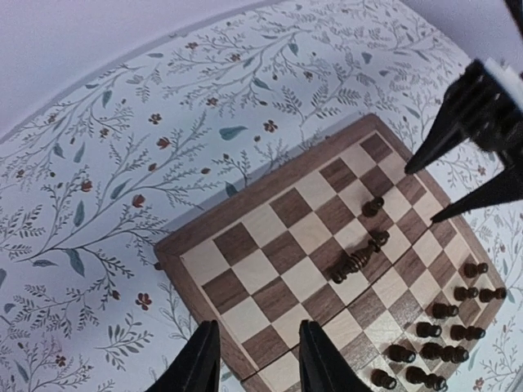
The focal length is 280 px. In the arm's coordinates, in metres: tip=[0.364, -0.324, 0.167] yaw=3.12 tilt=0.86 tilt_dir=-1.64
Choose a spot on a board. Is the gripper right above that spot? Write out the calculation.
Board: at (249, 265)
Where the gripper would land: (251, 318)
Error right in the image ≈ -0.002 m
Error up in the image ≈ 0.047 m
Image right, in the arm's axes = (cos(yaw), sin(yaw)) = (cos(3.12), sin(3.12)) = (-1.000, 0.022)
Image up, in the arm's axes = (-sin(yaw), cos(yaw)) = (-0.022, -1.000)
Move = error right × image right + error up × image up = -0.002 × (-1.000, 0.022) + 0.047 × (-0.022, -1.000) = (0.001, -0.047) m
New position = tip + move = (0.364, -0.324) + (0.001, -0.047) = (0.365, -0.371) m
Length of the move = √(0.001² + (-0.047)²) = 0.047 m
Lined up (within 0.02 m)? 0.047 ≥ 0.02, so no
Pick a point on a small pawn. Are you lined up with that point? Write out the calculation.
Small pawn: at (487, 294)
Where the gripper would land: (251, 318)
Error right in the image ≈ 0.251 m
Error up in the image ≈ -0.004 m
Image right, in the arm's axes = (cos(yaw), sin(yaw)) = (cos(3.12), sin(3.12)) = (-1.000, 0.022)
Image up, in the arm's axes = (-sin(yaw), cos(yaw)) = (-0.022, -1.000)
Move = error right × image right + error up × image up = 0.251 × (-1.000, 0.022) + (-0.004) × (-0.022, -1.000) = (-0.251, 0.010) m
New position = tip + move = (0.364, -0.324) + (-0.251, 0.010) = (0.113, -0.314) m
Length of the move = √((-0.251)² + 0.010²) = 0.251 m
Lined up (within 0.02 m)? 0.251 ≥ 0.02, so no
